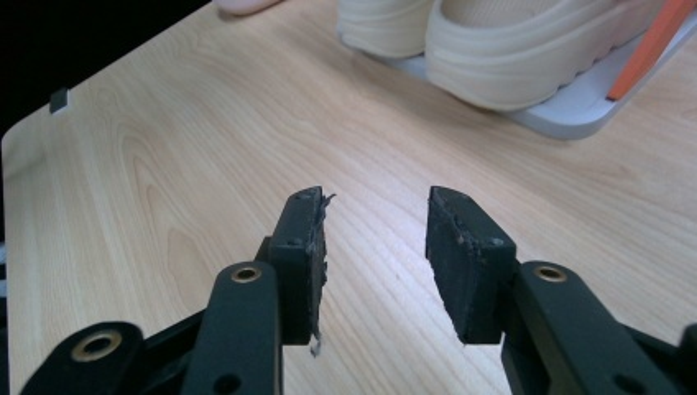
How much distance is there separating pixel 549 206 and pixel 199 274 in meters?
0.212

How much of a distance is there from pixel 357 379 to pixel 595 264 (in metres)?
0.127

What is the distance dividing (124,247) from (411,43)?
259mm

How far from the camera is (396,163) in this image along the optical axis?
23.7 cm

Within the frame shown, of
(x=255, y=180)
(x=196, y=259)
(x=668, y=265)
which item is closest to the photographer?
(x=668, y=265)

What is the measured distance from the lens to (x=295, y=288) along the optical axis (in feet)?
0.245

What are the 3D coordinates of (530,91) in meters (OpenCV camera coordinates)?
(0.106, -0.062, 0.207)

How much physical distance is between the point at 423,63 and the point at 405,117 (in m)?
0.049

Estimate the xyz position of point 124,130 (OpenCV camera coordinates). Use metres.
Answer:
(-0.221, -0.065, 0.351)

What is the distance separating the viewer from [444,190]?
0.102 m

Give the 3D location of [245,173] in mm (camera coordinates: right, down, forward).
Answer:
(-77, -18, 270)

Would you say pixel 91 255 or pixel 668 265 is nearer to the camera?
pixel 668 265

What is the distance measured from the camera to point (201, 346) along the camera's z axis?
0.174 ft

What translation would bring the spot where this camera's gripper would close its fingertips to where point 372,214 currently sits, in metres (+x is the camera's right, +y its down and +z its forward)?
(0.006, 0.004, 0.107)

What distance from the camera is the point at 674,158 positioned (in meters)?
0.189

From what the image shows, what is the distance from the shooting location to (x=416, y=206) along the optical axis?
0.214 metres

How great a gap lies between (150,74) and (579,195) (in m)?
0.430

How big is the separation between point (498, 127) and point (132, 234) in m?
0.271

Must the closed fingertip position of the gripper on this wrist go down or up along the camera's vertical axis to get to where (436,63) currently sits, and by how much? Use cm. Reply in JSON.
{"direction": "up", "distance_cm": 8.8}

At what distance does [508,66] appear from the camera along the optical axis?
19.5 cm

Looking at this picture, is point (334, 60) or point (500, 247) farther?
point (334, 60)

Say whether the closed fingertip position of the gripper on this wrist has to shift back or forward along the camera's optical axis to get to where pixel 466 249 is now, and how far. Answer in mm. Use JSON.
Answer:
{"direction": "back", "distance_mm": 36}

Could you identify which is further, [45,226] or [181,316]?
[45,226]

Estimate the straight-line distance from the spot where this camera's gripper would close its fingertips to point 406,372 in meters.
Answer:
0.094

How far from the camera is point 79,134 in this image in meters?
0.370

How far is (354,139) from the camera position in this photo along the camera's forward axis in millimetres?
260

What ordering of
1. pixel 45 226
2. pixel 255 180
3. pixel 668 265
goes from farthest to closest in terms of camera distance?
1. pixel 45 226
2. pixel 255 180
3. pixel 668 265
